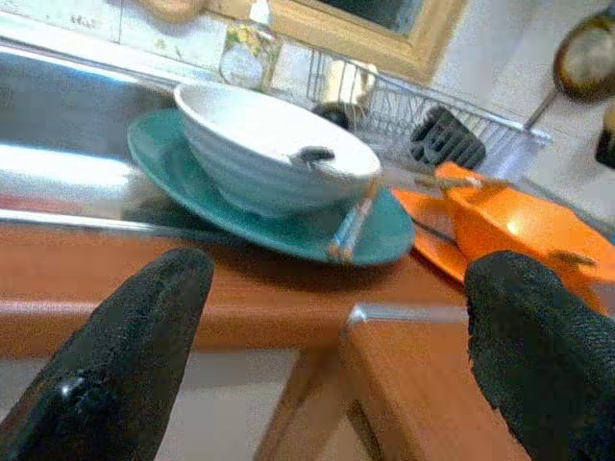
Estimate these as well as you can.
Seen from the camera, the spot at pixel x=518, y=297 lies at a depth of 0.076m.
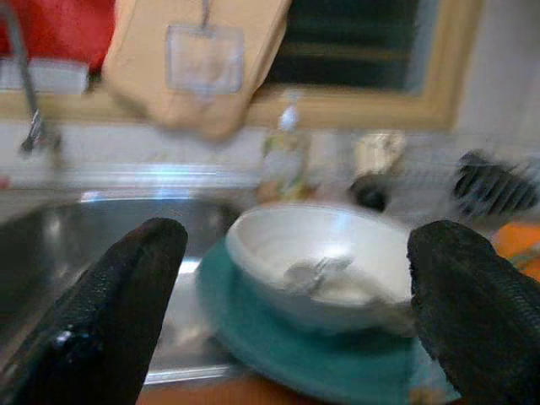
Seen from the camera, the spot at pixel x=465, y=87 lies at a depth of 0.699m.
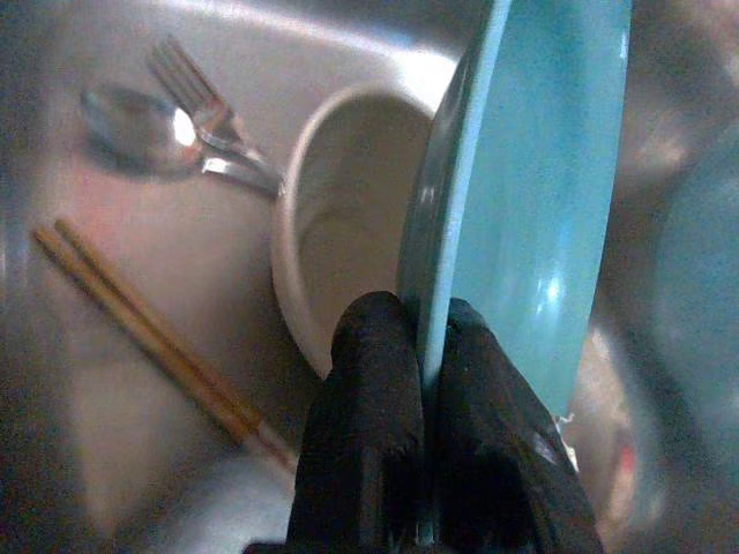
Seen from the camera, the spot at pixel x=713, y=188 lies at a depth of 0.258m.
